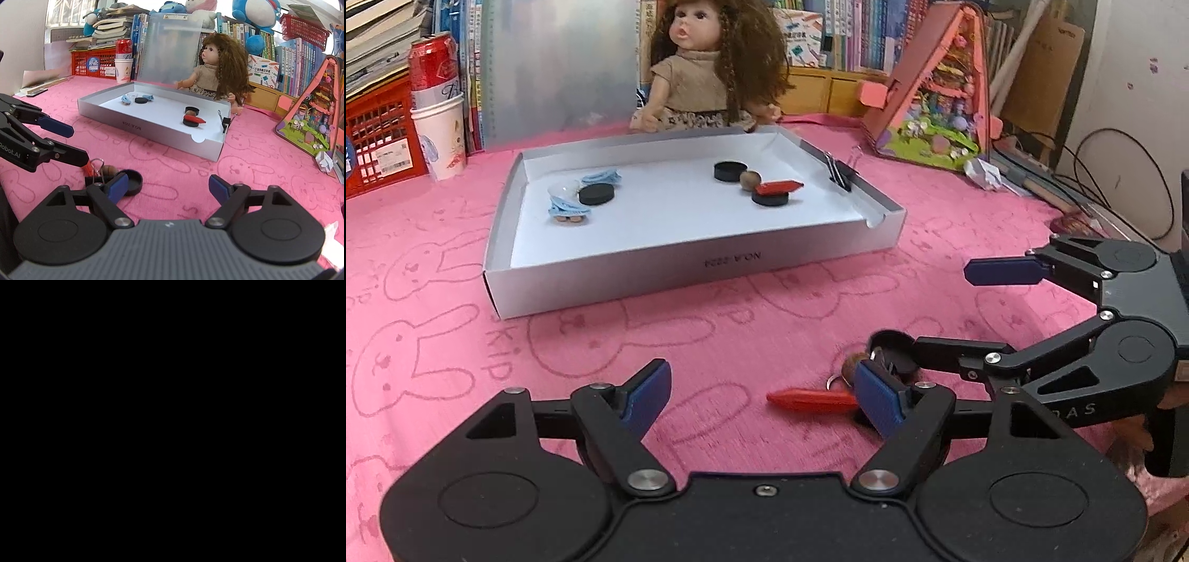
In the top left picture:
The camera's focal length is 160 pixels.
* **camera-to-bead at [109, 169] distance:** 0.18 metres
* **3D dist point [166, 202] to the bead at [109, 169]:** 0.08 metres
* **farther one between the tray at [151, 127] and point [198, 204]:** The tray at [151, 127]
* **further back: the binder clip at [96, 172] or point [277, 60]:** Point [277, 60]
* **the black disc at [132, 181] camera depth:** 0.18 metres
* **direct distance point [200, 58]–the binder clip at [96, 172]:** 0.46 metres
